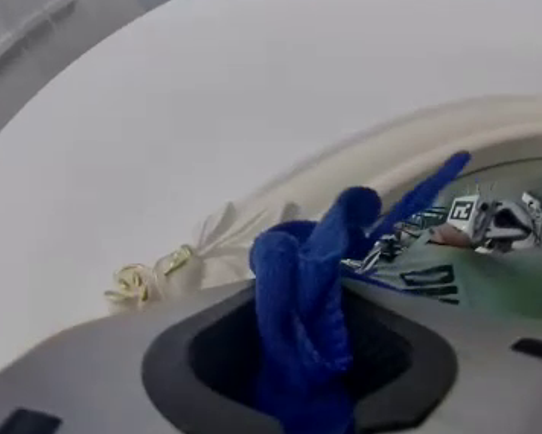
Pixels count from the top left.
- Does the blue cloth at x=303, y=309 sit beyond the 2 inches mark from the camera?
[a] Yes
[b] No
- a
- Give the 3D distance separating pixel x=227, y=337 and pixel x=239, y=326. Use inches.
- 0.2 inches
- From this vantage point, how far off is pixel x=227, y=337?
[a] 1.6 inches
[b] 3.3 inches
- b
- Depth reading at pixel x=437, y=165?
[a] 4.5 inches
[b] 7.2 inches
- a
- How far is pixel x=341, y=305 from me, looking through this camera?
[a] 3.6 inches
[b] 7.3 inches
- a
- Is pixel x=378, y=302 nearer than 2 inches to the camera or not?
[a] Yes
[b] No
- b
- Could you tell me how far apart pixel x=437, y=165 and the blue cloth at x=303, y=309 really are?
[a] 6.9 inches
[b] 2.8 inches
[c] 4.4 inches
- c
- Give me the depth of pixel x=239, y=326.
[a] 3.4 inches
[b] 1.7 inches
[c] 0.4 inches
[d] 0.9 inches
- a
